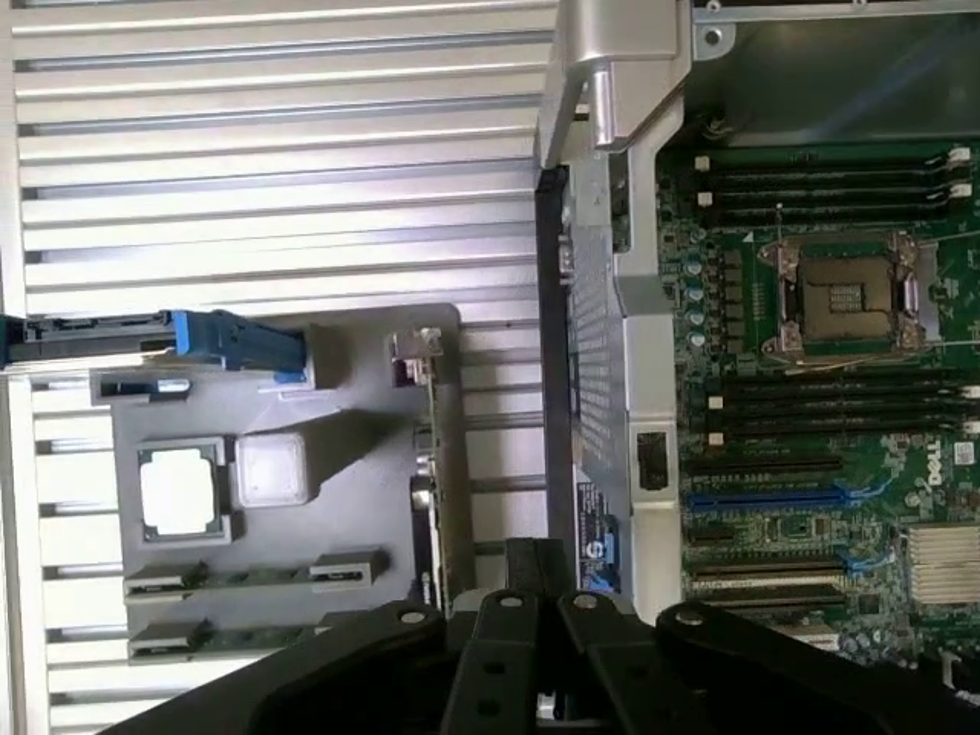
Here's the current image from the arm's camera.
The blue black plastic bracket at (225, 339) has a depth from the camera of 235mm.
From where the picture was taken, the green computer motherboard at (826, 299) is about 353mm away.
